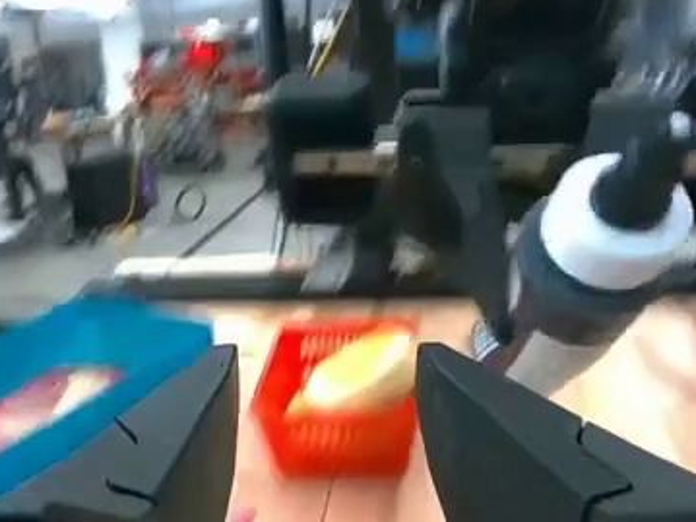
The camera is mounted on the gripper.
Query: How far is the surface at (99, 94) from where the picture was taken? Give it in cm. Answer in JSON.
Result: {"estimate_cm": 506.5}
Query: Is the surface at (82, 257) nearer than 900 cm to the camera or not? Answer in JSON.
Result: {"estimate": true}
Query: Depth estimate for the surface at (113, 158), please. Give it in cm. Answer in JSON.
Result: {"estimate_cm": 452.9}
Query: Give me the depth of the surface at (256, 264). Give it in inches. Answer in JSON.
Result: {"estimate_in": 33.9}
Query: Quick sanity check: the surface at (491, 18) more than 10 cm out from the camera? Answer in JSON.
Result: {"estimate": true}
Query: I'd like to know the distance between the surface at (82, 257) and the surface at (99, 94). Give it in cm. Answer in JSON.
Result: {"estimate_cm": 174.9}
